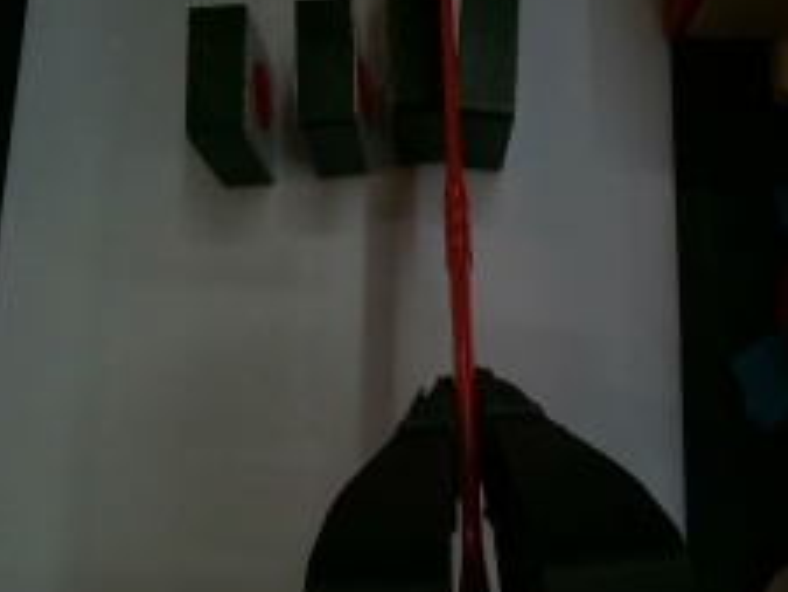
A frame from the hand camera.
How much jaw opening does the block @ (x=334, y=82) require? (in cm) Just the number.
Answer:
1.6
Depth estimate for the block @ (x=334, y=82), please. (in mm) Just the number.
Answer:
161
